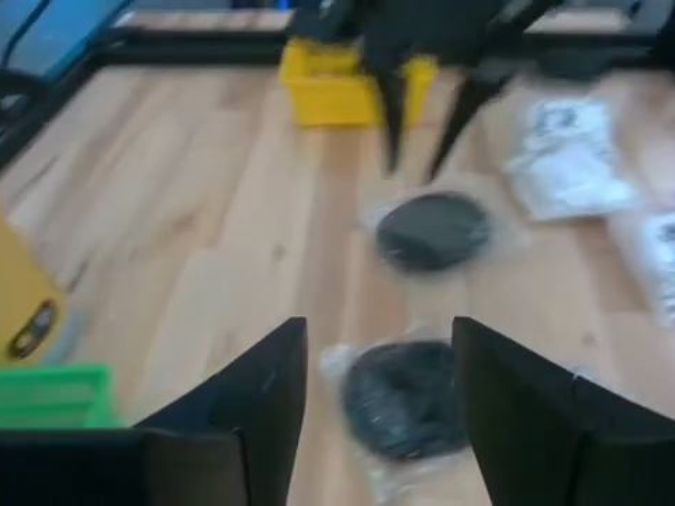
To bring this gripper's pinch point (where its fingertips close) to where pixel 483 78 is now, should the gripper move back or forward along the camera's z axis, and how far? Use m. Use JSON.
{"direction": "forward", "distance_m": 0.148}

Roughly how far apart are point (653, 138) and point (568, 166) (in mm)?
152

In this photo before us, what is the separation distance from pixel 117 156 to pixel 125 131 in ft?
0.159

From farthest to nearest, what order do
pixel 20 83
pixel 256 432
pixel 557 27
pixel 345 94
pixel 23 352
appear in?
1. pixel 557 27
2. pixel 20 83
3. pixel 345 94
4. pixel 23 352
5. pixel 256 432

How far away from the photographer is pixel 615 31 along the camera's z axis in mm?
572

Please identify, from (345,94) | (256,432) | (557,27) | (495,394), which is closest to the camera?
(256,432)

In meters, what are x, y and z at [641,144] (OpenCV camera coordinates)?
(0.304, -0.109, 0.448)

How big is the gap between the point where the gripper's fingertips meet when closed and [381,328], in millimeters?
209

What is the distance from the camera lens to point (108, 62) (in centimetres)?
61.1

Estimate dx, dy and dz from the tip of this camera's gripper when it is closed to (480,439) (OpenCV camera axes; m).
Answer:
(0.016, 0.016, -0.022)

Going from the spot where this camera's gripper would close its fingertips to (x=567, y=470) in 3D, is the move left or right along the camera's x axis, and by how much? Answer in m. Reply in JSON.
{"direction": "right", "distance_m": 0.020}

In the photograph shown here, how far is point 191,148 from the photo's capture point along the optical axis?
47.3 centimetres

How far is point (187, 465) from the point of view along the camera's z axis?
1.53 inches

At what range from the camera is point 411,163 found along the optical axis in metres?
0.442

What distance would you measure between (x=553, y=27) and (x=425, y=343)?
0.543 metres

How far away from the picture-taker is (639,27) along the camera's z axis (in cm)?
57.8

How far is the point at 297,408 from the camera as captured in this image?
3.47 inches

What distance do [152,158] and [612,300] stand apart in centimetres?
43.0

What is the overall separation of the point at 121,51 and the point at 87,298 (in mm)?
413

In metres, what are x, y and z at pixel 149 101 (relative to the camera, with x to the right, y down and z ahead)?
(-0.222, -0.179, 0.543)

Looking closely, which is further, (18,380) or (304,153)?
(304,153)

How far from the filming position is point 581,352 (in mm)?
295

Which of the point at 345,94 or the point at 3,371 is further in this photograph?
the point at 345,94

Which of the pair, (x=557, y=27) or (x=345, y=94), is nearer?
(x=345, y=94)

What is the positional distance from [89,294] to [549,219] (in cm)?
37.2

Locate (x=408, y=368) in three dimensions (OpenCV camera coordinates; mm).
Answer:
(45, 73, 286)

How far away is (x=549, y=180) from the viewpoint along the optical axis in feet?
1.246
